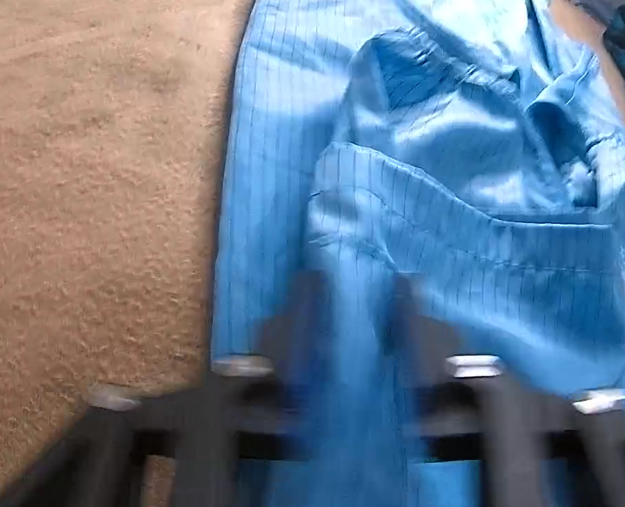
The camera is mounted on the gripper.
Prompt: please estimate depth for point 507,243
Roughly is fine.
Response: Close to 0.16 m.

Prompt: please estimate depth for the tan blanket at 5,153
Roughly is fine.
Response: Close to 0.13 m.

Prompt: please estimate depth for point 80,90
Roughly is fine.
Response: Close to 0.15 m.

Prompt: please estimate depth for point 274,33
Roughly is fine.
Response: Close to 0.18 m.

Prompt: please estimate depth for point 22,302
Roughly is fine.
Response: Close to 0.12 m.

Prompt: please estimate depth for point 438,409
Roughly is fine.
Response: Close to 0.08 m.

